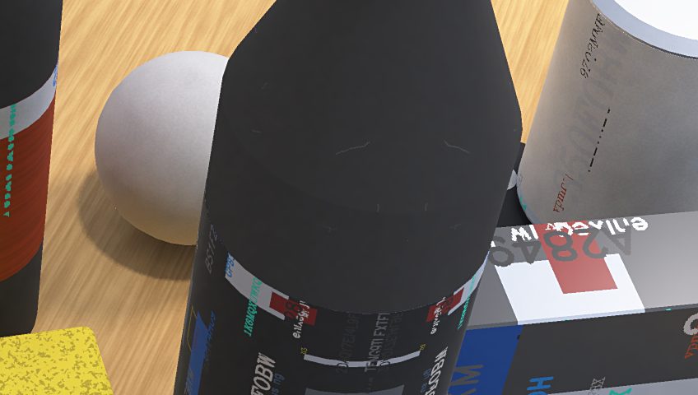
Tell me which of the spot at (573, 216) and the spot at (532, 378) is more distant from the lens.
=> the spot at (573, 216)
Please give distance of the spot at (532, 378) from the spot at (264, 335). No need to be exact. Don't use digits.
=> eleven centimetres
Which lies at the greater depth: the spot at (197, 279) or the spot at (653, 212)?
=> the spot at (653, 212)
